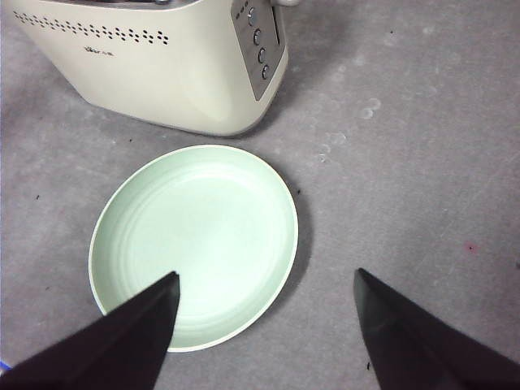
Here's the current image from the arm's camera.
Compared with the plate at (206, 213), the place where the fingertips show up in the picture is lower.
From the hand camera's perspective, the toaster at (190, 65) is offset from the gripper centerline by 61 millimetres up.
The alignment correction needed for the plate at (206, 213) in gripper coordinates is 61 millimetres left and 81 millimetres down.
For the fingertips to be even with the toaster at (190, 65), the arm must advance 223 millimetres.
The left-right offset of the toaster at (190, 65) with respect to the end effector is 64 millimetres left.
